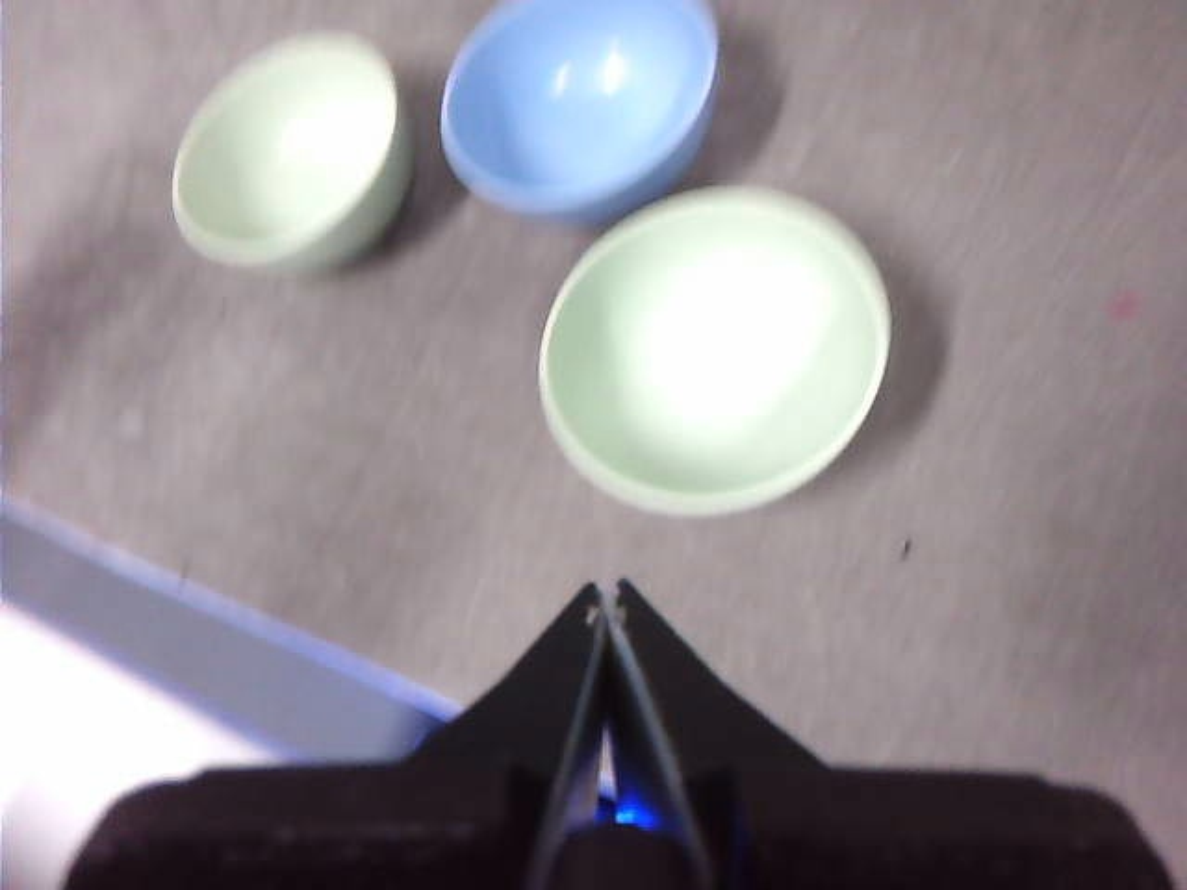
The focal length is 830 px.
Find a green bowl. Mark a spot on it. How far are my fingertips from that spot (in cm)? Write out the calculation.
Where the fingertips would meet: at (607, 603), depth ≈ 13.4 cm
Green bowl: at (714, 345), depth ≈ 38.3 cm
Ahead = object depth - fingertip depth = 38.3 - 13.4 = 24.9 cm
Right of the fingertips ≈ 4.9 cm
Down from the fingertips ≈ -7.0 cm
Straight-line distance = √(ahead² + right² + down²) = √(24.9² + 4.9² + (-7.0)²) = 26.3 cm
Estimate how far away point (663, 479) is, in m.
0.344
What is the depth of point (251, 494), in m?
0.432
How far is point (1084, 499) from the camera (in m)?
0.318
